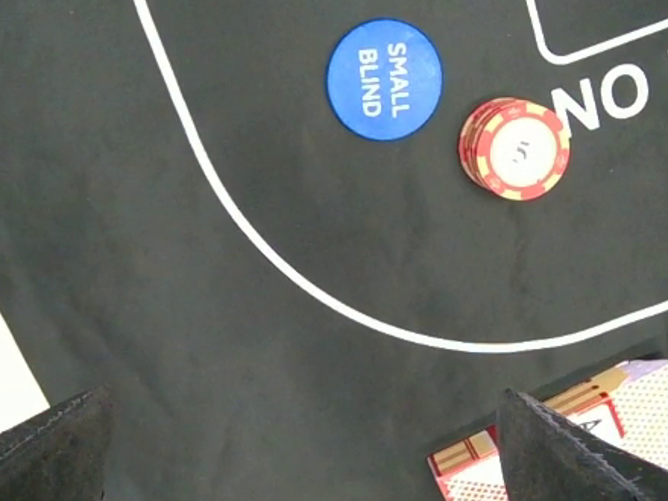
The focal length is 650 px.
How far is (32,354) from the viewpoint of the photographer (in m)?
0.29

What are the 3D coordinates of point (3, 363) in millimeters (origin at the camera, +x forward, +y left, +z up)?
(295, 151, -52)

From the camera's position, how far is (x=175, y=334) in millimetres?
297

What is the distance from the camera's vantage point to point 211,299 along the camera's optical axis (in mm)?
295

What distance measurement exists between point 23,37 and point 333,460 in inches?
9.11

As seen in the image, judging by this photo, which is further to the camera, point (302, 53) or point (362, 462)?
point (362, 462)

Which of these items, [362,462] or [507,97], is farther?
[362,462]

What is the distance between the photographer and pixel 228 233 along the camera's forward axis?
0.950ft

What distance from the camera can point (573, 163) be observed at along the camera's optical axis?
11.58 inches

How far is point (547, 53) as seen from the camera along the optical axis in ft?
0.93

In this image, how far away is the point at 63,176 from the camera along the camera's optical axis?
0.28 m

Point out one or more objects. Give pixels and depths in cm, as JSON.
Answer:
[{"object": "blue SMALL BLIND disc", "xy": [383, 81], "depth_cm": 27.7}]

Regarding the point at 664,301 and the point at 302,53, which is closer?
the point at 302,53

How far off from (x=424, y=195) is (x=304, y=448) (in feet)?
0.44

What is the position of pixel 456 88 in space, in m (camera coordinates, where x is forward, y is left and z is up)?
(0.284, -0.052, 0.069)

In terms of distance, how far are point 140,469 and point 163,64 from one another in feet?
0.61

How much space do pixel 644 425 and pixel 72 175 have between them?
11.21 inches

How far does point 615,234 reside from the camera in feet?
0.99
